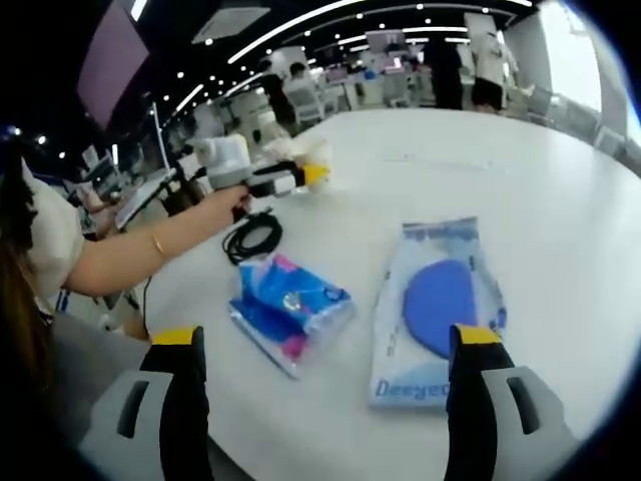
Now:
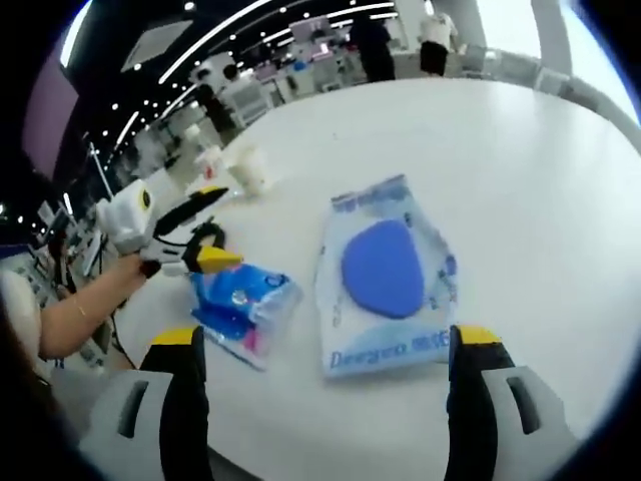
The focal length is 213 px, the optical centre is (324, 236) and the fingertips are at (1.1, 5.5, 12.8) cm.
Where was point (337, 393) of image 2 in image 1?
[379, 423]
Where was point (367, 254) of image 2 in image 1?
[430, 289]
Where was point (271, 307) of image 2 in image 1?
[326, 321]
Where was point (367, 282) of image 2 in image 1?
[425, 317]
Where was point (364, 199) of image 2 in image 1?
[434, 233]
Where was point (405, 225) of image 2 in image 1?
[468, 268]
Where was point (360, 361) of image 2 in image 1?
[407, 394]
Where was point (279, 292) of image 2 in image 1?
[338, 307]
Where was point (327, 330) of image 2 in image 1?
[379, 357]
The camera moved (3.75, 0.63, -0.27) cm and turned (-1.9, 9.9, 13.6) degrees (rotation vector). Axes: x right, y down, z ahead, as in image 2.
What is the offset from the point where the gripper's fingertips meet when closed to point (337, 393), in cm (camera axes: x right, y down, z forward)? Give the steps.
Same point in image 1: (379, 423)
Lens distortion: too large to triangulate
Depth by eye ≈ 14.2 cm
Right of the camera ≈ 1.0 cm
Down from the camera ≈ 13.1 cm
Offset = (right, down, depth) - fingertips = (1.0, 13.1, 14.2) - (1.1, 5.5, 12.8) = (-0.1, 7.6, 1.4) cm
If I closed now, would that point be between the fingertips? no
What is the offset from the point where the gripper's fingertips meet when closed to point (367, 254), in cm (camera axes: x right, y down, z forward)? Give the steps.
Same point in image 1: (430, 289)
Lens distortion: too large to triangulate
Depth by eye ≈ 20.3 cm
Right of the camera = (x - centre x) * depth / focal length = (367 - 324) * 20.3 / 213 = 4.1 cm
Down from the camera = (y - centre y) * depth / focal length = (254 - 236) * 20.3 / 213 = 1.7 cm
Offset = (right, down, depth) - fingertips = (4.1, 1.7, 20.3) - (1.1, 5.5, 12.8) = (3.0, -3.8, 7.5) cm
If I closed now, would that point be between the fingertips? no
